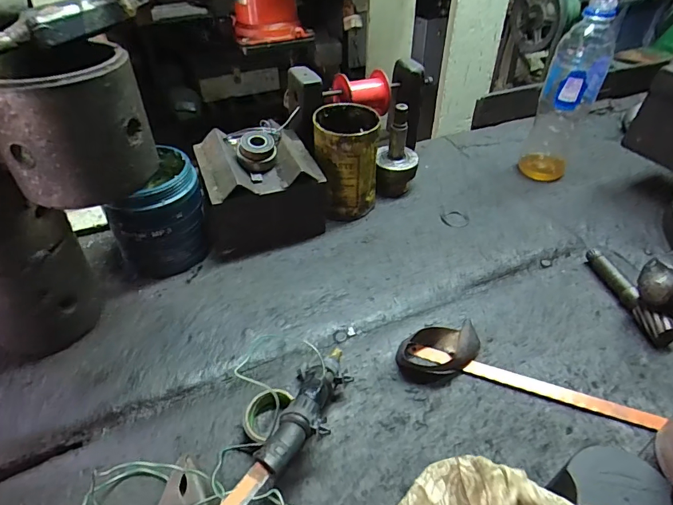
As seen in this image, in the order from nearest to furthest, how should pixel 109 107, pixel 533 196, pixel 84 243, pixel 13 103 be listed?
pixel 13 103 → pixel 109 107 → pixel 84 243 → pixel 533 196

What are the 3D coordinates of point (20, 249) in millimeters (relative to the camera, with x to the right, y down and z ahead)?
(-231, -2, 313)

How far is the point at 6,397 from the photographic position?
13.48 inches

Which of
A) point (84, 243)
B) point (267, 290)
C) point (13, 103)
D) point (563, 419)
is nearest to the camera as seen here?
point (13, 103)

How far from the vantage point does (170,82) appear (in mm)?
2360

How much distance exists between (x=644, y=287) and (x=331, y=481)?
314 millimetres

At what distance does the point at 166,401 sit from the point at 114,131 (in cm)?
20.9

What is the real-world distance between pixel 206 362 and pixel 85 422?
98 mm

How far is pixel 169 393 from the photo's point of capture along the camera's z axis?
1.136 feet

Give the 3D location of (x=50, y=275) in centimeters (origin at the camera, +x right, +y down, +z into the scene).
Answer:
(-22.7, 1.8, 33.8)

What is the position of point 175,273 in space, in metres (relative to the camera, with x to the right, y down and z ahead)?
(-0.168, 0.022, 0.446)

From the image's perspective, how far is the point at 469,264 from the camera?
45.3cm

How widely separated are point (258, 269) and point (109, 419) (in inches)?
7.33

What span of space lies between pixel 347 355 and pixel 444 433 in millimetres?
99

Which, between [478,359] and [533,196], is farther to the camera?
[533,196]

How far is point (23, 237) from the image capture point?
308mm

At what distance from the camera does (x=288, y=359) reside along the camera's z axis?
369 millimetres

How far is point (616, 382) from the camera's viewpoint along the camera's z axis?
349 millimetres

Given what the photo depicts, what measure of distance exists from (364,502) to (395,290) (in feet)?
0.641

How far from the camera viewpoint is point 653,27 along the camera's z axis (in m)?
1.163

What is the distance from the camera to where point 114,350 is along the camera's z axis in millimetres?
371

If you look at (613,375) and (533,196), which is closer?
(613,375)
